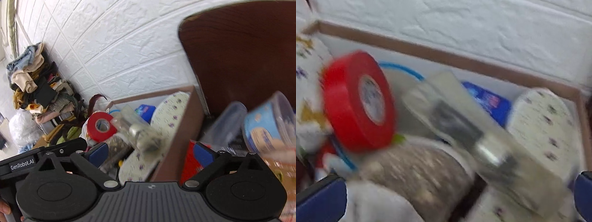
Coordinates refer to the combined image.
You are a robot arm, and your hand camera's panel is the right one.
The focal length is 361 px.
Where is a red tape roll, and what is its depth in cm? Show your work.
Position in the image: (360, 101)
Endpoints: (341, 56), (374, 150)
Size in pixels = sqrt((374 - 341)**2 + (150 - 56)**2) = 100 px
Physical size ~ 6.9 cm
Distance = focal length * physical size / size in pixels = 361 * 6.9 / 100 = 24.9 cm
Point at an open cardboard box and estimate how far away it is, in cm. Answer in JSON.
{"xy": [580, 113], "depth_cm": 34.5}
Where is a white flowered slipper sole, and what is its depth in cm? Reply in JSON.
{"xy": [544, 130], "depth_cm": 31.9}
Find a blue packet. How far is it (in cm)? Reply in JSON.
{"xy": [489, 101], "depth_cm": 30.9}
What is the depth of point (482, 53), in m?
0.371
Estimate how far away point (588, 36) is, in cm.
33.8
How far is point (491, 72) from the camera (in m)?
0.375
